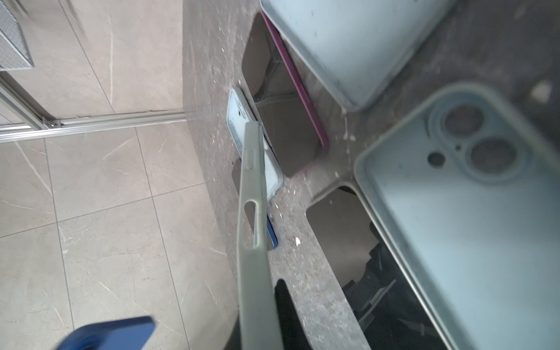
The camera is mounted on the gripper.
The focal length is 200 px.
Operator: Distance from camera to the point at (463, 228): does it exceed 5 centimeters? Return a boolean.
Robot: True
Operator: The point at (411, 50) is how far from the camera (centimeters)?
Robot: 10.0 centimeters
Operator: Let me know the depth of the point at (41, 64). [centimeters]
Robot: 47.3 centimeters
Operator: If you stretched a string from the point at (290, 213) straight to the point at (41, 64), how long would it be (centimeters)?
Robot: 68.6 centimeters
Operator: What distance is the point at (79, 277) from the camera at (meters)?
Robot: 0.568 meters
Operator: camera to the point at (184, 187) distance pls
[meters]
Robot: 0.748 meters
